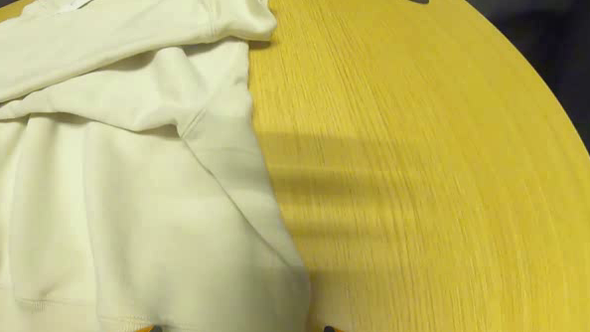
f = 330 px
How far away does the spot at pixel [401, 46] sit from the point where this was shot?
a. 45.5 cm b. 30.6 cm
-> b.
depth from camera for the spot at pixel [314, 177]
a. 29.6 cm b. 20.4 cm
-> b.
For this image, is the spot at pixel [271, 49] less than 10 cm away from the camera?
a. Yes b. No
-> b.
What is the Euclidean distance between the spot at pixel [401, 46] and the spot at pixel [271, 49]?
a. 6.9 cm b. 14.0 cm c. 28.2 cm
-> b.
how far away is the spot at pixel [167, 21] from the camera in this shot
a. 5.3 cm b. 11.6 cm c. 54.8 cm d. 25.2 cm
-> d.
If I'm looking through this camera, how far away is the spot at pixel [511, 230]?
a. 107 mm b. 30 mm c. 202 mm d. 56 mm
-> c.
